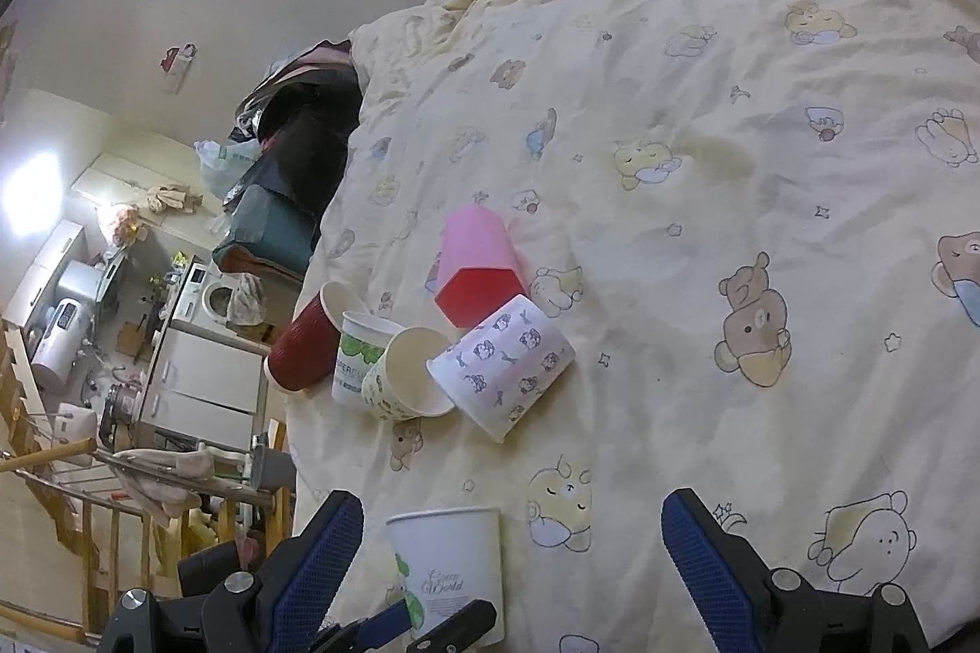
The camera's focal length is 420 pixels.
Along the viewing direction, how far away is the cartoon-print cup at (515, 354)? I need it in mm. 236 millimeters
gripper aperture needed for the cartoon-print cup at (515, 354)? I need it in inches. 2.8 inches
